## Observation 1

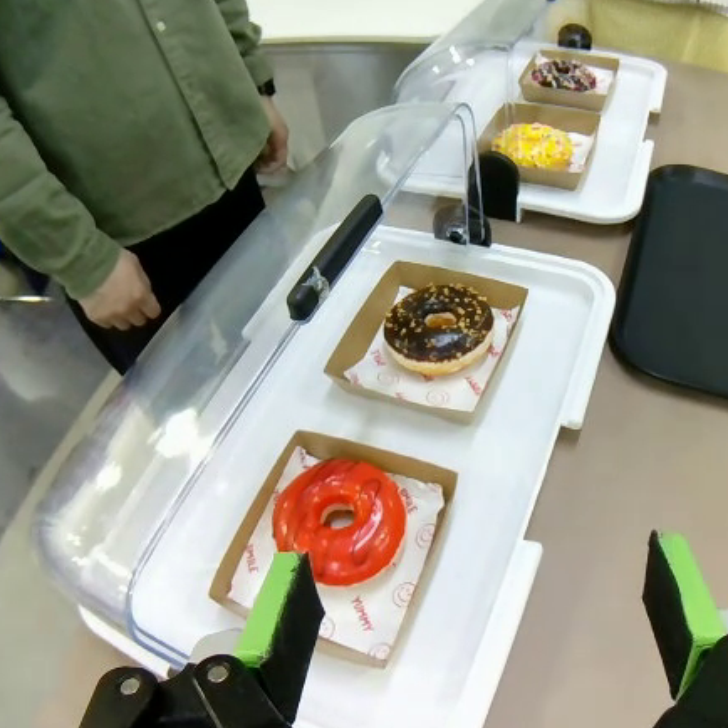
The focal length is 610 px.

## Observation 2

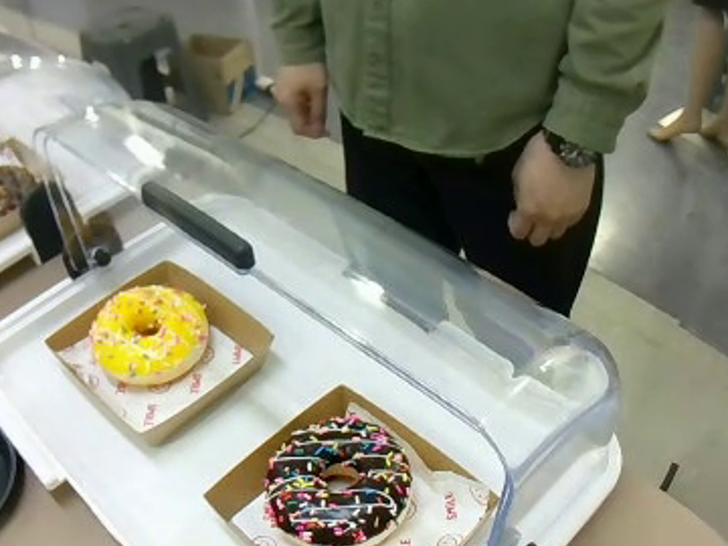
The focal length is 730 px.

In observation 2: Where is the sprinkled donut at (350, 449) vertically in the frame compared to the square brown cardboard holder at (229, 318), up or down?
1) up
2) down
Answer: 2) down
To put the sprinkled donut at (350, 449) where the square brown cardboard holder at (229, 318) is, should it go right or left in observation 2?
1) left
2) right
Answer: 1) left
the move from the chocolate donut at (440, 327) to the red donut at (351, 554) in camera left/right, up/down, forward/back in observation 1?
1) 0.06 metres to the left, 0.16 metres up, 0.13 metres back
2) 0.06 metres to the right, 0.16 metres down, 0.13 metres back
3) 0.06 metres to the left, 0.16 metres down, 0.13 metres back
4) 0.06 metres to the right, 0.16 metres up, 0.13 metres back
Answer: 3) 0.06 metres to the left, 0.16 metres down, 0.13 metres back
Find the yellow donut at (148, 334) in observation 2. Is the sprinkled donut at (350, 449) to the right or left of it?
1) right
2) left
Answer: 1) right
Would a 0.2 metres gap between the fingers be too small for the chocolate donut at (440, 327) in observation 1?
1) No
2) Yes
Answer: 1) No
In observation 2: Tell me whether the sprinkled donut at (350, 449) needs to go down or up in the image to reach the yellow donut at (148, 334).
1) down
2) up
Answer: 2) up
